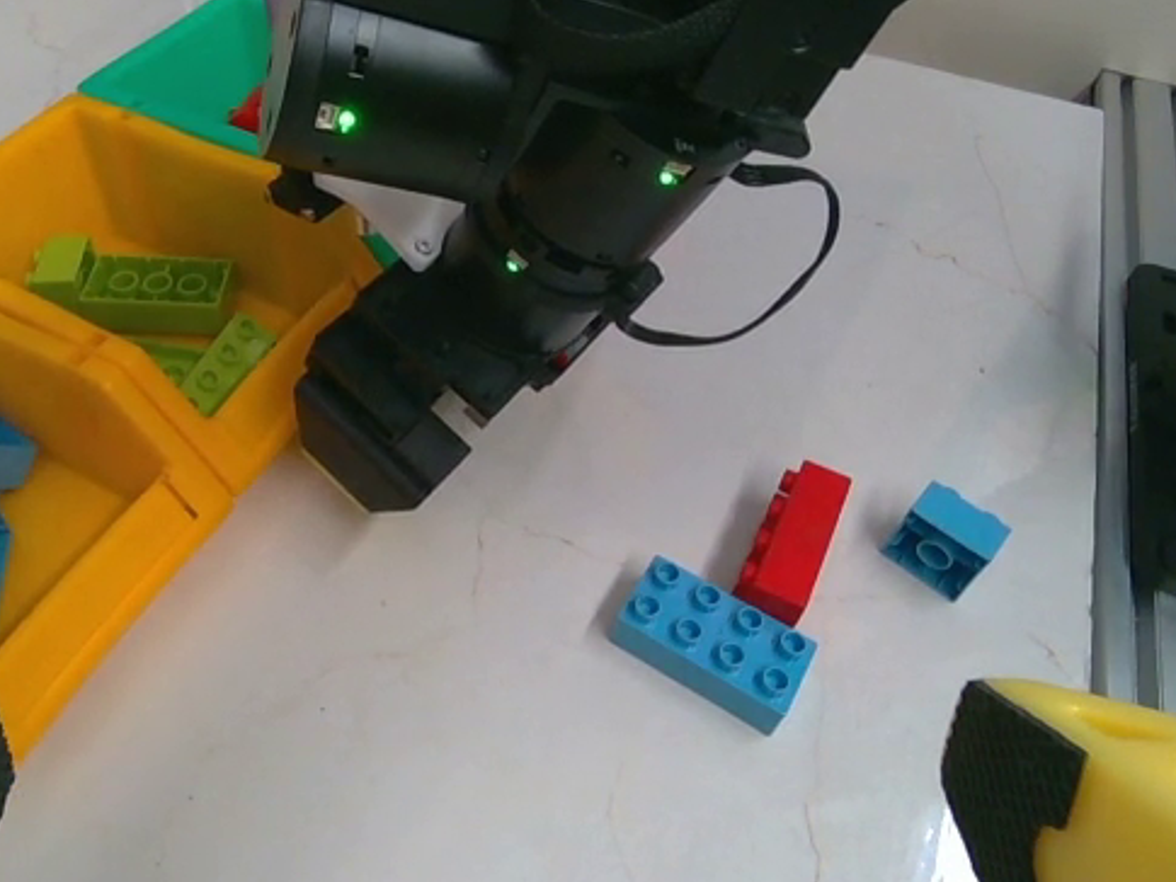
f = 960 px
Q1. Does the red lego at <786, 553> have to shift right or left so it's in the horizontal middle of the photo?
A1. left

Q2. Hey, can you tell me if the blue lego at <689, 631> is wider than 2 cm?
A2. yes

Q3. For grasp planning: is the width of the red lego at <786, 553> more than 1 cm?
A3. yes

